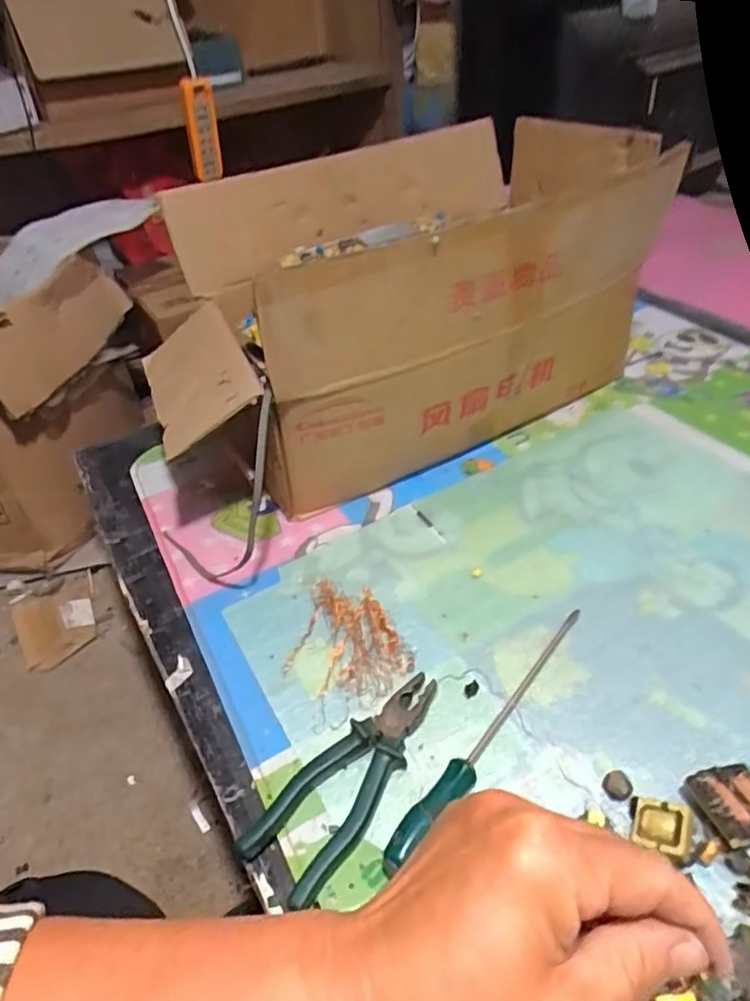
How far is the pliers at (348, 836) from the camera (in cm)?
48.9
